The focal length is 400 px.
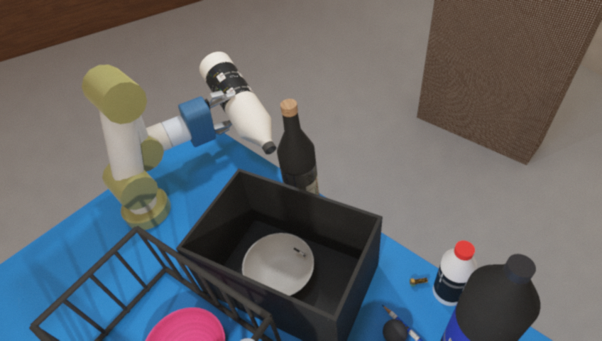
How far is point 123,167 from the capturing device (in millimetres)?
821

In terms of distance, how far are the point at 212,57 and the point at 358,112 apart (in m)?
1.588

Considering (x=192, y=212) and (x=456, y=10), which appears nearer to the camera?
(x=192, y=212)

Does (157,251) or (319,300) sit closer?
(319,300)

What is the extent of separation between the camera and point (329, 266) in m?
0.818

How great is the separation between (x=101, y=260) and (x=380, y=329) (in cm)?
50.9

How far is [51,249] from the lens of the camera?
36.23 inches

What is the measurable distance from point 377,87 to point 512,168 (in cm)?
98.0

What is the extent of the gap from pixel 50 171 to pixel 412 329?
2.432 meters

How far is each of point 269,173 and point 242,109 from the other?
17.8cm

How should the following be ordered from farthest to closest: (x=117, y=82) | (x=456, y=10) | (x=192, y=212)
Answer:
(x=456, y=10), (x=192, y=212), (x=117, y=82)

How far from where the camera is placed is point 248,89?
3.225 ft

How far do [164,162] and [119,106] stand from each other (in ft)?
1.189

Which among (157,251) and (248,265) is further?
(157,251)

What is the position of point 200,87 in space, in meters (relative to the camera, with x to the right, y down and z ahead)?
(-0.718, -0.596, 2.849)

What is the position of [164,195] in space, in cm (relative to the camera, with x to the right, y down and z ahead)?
(-32.6, 5.8, 95.1)

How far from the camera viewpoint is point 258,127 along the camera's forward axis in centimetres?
93.0

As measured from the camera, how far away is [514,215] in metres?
1.890

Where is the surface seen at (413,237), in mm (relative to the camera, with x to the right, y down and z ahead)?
(526, 314, 1865)

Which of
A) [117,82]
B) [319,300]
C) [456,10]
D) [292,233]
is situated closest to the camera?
[117,82]

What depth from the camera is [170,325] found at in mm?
740

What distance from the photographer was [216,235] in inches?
30.87

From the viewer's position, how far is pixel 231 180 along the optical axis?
0.779m
